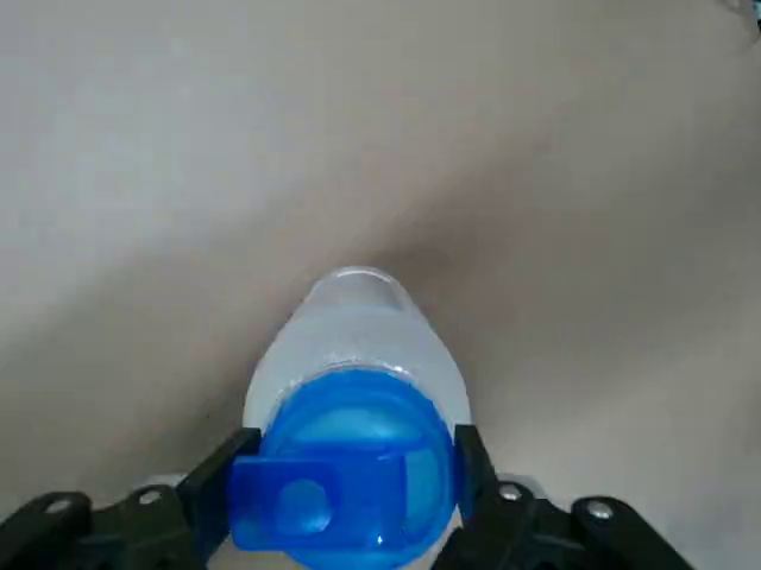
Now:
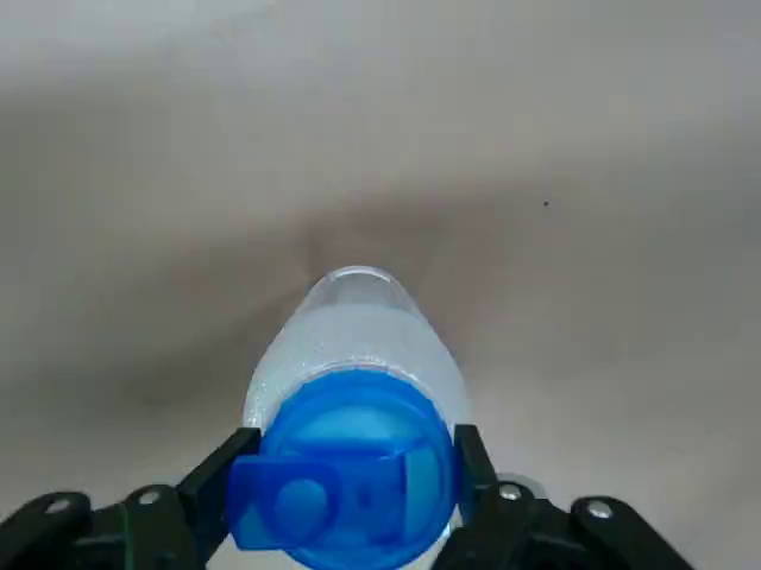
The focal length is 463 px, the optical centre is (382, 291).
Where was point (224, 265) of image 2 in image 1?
hidden
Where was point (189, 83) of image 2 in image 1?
[199, 287]
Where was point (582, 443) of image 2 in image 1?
[603, 453]
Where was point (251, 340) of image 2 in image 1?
hidden
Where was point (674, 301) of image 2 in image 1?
[630, 318]
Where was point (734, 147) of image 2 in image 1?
[627, 196]
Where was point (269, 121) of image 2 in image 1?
[269, 294]
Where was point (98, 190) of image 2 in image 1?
[148, 390]
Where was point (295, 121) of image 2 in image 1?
[290, 288]
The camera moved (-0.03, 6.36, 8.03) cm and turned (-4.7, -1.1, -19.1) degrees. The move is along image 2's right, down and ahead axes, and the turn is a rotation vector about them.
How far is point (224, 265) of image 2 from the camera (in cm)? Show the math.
Same point in image 1: hidden, so can't triangulate
Depth ≈ 38.6 cm
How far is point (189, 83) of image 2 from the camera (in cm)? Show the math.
Same point in image 1: (199, 287)
Lens distortion: small
Corrected for the turn = (199, 287) rotated by (4.7, 1.1, 19.1) degrees = (225, 191)
Shift in y = 191 - 83 = 108 px
Pixels from centre = 191 - 291 = -100 px
Depth = (focal length · move down - pixels from centre · move ahead) / shift = (463 · 6.36 - (-100) · 8.03) / 108 = (2944.68 - (-803)) / 108 = 3747.68 / 108 = 34.7 cm
